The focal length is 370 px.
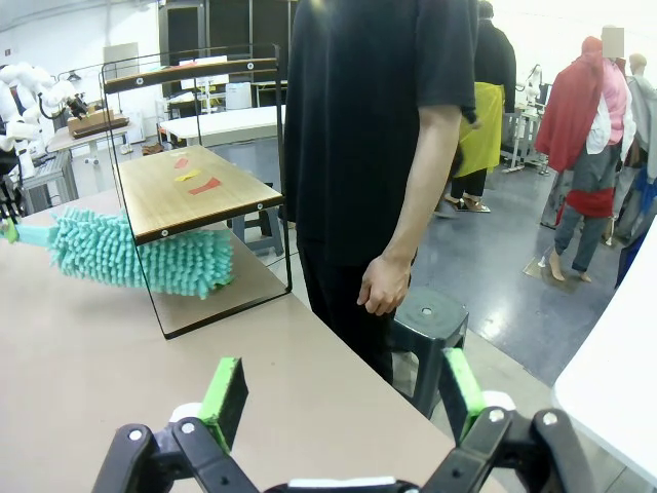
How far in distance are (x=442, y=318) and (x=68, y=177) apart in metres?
2.607

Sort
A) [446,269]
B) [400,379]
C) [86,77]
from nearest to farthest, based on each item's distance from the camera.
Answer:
[400,379]
[446,269]
[86,77]

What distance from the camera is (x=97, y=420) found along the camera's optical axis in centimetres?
34.6

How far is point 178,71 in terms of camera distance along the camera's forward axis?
33.1cm

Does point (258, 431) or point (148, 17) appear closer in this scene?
point (258, 431)

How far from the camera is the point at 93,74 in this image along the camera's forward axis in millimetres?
4968

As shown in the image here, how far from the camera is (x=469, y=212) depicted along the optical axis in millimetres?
3016

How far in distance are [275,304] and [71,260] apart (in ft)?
1.045

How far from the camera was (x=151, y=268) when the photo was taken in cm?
47.1

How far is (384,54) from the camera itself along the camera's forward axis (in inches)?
20.36

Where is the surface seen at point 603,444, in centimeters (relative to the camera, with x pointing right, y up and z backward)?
(32.4, -22.2, -30.8)

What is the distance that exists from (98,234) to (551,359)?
179.4 cm

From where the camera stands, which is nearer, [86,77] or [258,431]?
[258,431]

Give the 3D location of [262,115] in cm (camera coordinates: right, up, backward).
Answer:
(-40.5, 85.3, -212.6)

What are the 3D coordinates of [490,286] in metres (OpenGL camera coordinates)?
(0.954, -0.180, -2.045)

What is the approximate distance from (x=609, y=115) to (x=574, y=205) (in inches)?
23.12

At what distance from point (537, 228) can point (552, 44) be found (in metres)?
3.788

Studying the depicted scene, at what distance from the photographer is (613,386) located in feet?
1.241

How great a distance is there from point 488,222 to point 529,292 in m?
0.987

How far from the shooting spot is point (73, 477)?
0.908ft

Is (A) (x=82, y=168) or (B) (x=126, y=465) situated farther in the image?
(A) (x=82, y=168)

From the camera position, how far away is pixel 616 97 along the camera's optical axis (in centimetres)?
146.9

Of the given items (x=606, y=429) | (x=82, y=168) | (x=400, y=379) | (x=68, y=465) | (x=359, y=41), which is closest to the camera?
(x=68, y=465)
